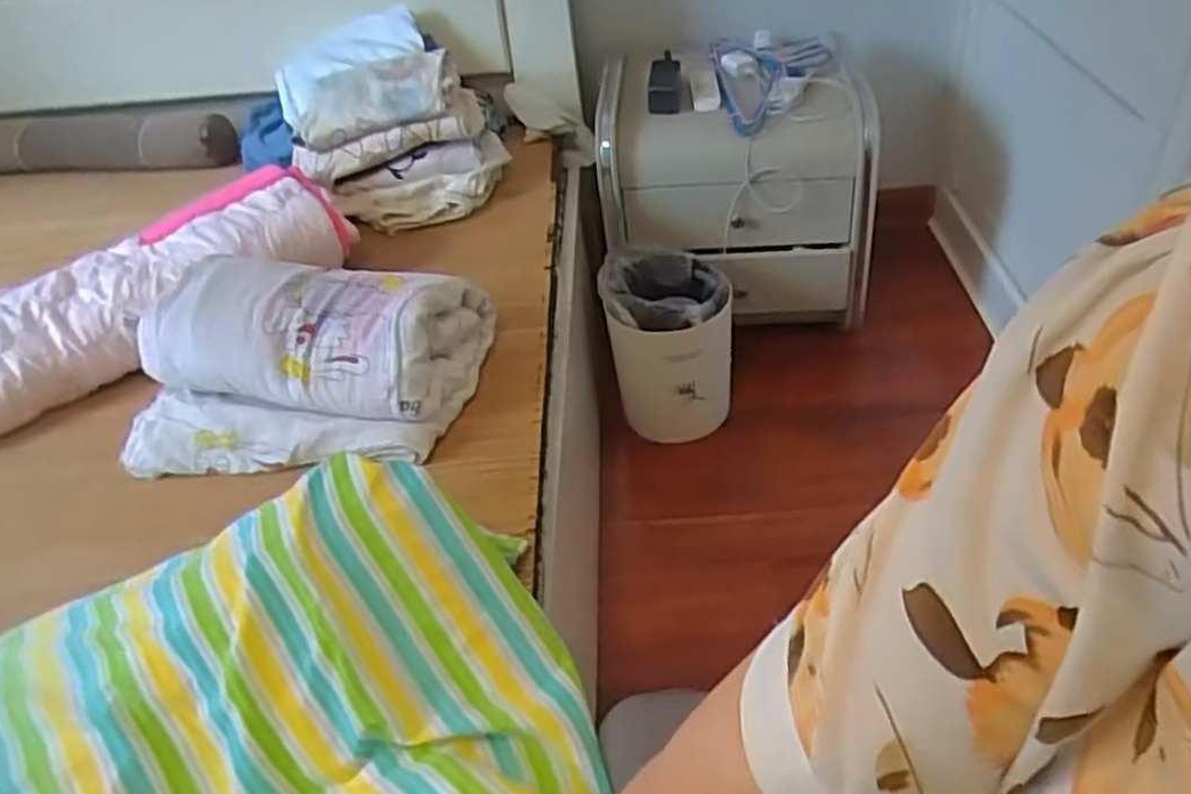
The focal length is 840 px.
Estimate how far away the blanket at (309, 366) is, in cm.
95.4
